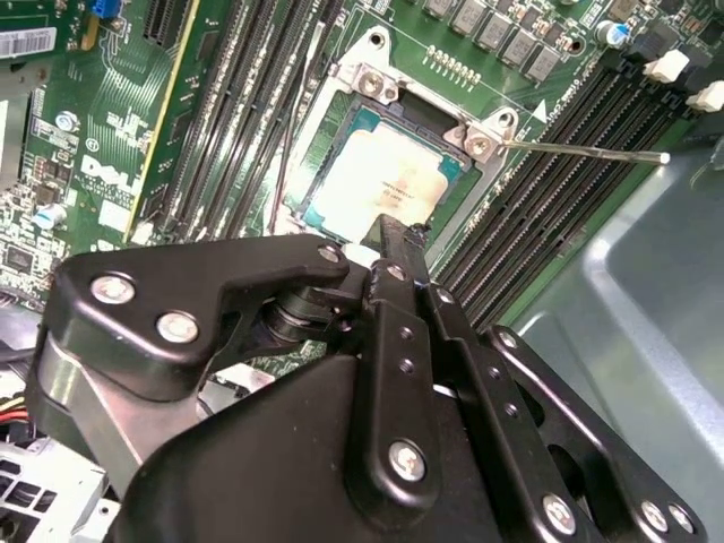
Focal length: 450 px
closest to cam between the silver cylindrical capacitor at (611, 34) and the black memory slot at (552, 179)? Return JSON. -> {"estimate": "silver cylindrical capacitor"}
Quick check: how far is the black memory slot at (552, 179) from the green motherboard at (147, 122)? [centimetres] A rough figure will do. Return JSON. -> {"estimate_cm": 16}
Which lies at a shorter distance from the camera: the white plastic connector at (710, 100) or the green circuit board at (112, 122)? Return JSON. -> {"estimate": "white plastic connector"}
